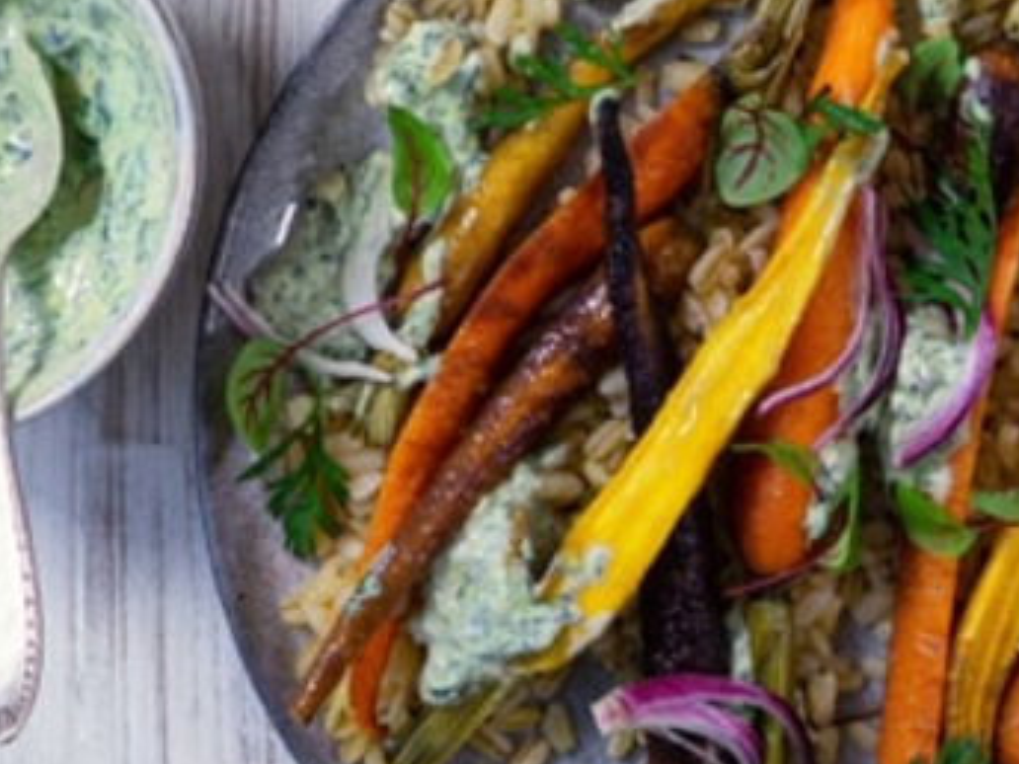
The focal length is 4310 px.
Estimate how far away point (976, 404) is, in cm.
82.4
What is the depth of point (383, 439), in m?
0.842
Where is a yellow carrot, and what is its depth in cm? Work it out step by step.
Pixel: (706, 401)
Edges: (540, 667), (896, 51)
Size in pixels = sqrt((896 - 540)**2 + (667 - 51)**2) = 711 px
Physical size ~ 13.5 cm
Depth = focal length * physical size / size in pixels = 4310 * 13.5 / 711 = 81.8 cm
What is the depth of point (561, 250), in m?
0.834
